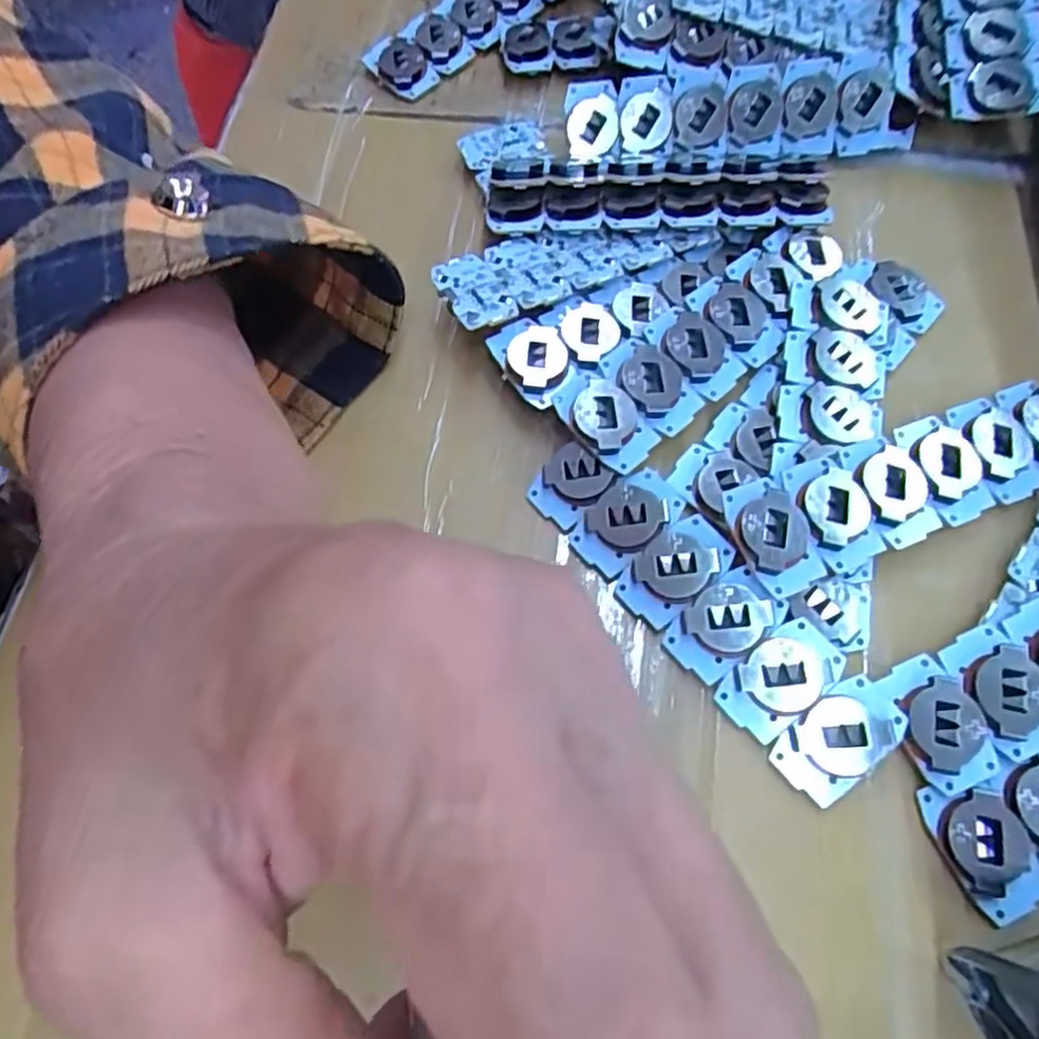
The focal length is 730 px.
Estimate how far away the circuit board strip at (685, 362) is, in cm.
20.9
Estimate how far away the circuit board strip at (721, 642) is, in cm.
18.3
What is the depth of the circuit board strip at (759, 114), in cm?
24.7
